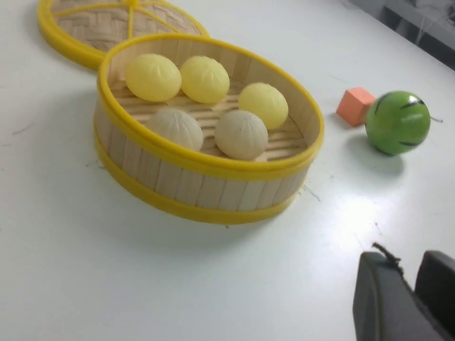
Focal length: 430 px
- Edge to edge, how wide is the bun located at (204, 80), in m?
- Just about 0.051 m.
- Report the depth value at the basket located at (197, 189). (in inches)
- That's 13.9 in.
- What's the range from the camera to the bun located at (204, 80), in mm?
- It's about 446 mm away.
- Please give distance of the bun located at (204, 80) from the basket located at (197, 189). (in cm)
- Around 14.5 cm, point to point.
